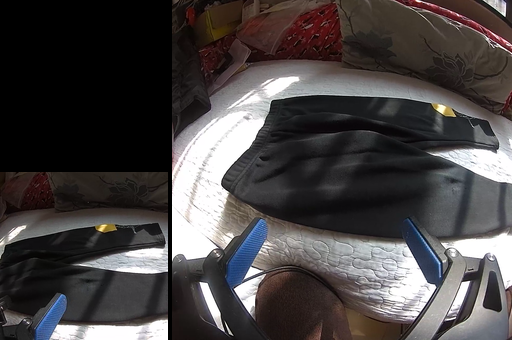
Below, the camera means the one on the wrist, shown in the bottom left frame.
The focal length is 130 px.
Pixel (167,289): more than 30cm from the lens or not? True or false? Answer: false
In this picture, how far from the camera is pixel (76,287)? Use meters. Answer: Its depth is about 0.269m.
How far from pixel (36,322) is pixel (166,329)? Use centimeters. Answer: Around 21.9cm.
